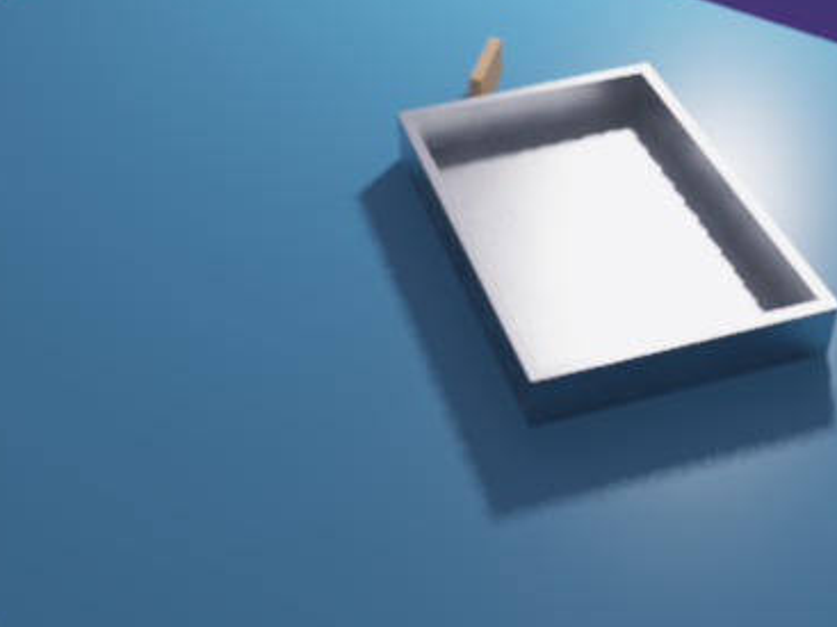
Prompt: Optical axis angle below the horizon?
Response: 43°

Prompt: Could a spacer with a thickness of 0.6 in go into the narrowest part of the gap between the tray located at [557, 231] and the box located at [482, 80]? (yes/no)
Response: yes

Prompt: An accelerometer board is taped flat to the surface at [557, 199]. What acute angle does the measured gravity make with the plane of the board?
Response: 90°

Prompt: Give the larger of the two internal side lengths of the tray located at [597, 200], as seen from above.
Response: 10.1 in

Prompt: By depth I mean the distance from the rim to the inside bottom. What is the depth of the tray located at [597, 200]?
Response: 1.2 in

